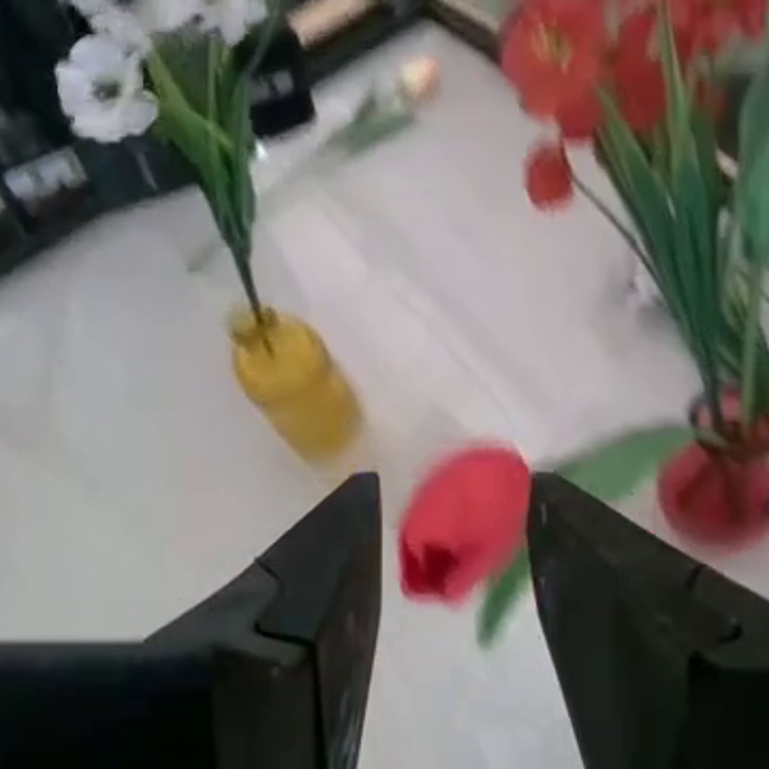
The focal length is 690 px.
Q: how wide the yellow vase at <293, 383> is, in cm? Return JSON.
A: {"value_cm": 5.9}
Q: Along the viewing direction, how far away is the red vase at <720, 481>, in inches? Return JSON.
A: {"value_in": 14.6}
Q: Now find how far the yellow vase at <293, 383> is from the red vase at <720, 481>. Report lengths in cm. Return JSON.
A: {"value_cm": 26.0}
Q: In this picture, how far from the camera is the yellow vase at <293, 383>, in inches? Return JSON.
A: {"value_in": 17.8}
